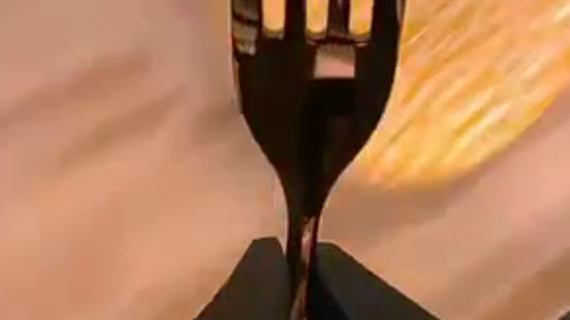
pixel (323, 305) camera distance (inches)	3.3
pixel (512, 266) distance from viewpoint (inches)	14.8
closer: pixel (268, 313) or pixel (443, 73)	pixel (268, 313)
pixel (168, 201) vs pixel (563, 303) farther	pixel (563, 303)
range to pixel (470, 236) (inches)	13.6
pixel (268, 313) to pixel (323, 305) straight line (inches)	0.4
